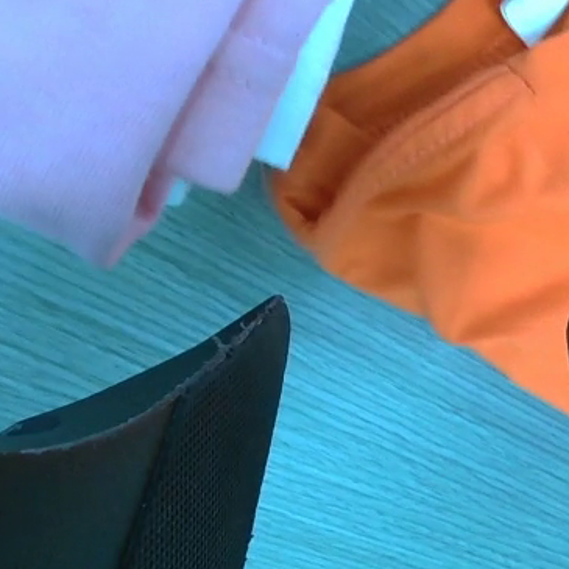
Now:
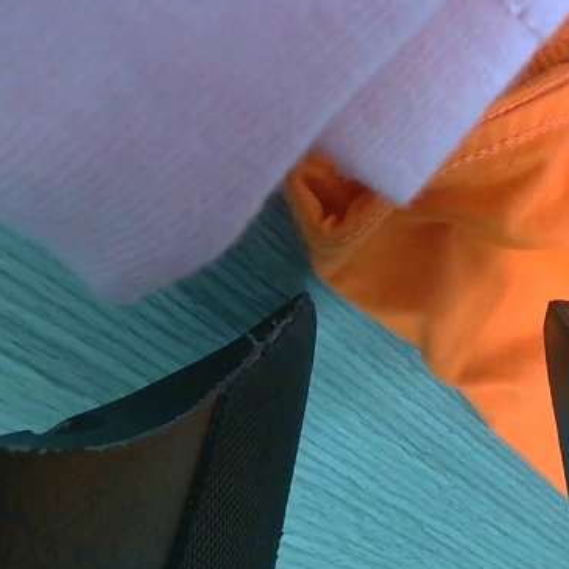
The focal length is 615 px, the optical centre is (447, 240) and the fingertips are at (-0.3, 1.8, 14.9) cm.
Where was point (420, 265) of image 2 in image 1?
[403, 249]
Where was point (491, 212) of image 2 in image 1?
[446, 199]
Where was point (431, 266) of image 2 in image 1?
[412, 249]
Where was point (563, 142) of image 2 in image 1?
[487, 133]
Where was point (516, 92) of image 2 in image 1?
[439, 101]
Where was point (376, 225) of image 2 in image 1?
[350, 224]
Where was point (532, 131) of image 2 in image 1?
[459, 130]
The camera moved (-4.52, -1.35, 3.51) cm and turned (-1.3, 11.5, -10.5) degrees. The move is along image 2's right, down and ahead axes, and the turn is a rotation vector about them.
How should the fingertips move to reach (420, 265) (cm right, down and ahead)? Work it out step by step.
Same point in image 1: (403, 249)
Lens distortion: small
Corrected for the turn = (403, 249) rotated by (1.3, -11.5, 10.5) degrees = (276, 215)
Shift in x = 276 - 420 = -144 px
Pixels from centre = 276 - 447 = -171 px
Depth = (focal length × move right - pixels from centre × move ahead) / shift = (615 × (-4.52) - (-171) × 3.51) / (-144) = (-2779.8 - (-600.21)) / (-144) = -2179.59 / (-144) = 15.1 cm
Right of the camera = (x - centre x) × depth / focal length = (420 - 447) × 15.1 / 615 = -0.7 cm
Down from the camera = (y - centre y) × depth / focal length = (265 - 240) × 15.1 / 615 = 0.6 cm
Offset = (right, down, depth) - fingertips = (-0.7, 0.6, 15.1) - (-0.3, 1.8, 14.9) = (-0.4, -1.2, 0.2) cm
Between the fingers? maybe
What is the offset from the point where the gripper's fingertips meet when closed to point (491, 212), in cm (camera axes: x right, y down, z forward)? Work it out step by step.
Same point in image 1: (446, 199)
Lens distortion: small
Corrected for the turn = (446, 199) rotated by (1.3, -11.5, 10.5) degrees = (330, 173)
Shift in x = 330 - 491 = -161 px
Pixels from centre = 330 - 447 = -117 px
Depth = (focal length × move right - pixels from centre × move ahead) / shift = (615 × (-4.52) - (-117) × 3.51) / (-161) = (-2779.8 - (-410.67)) / (-161) = -2369.13 / (-161) = 14.7 cm
Right of the camera = (x - centre x) × depth / focal length = (491 - 447) × 14.7 / 615 = 1.1 cm
Down from the camera = (y - centre y) × depth / focal length = (212 - 240) × 14.7 / 615 = -0.7 cm
Offset = (right, down, depth) - fingertips = (1.1, -0.7, 14.7) - (-0.3, 1.8, 14.9) = (1.4, -2.5, -0.2) cm
Between the fingers? no
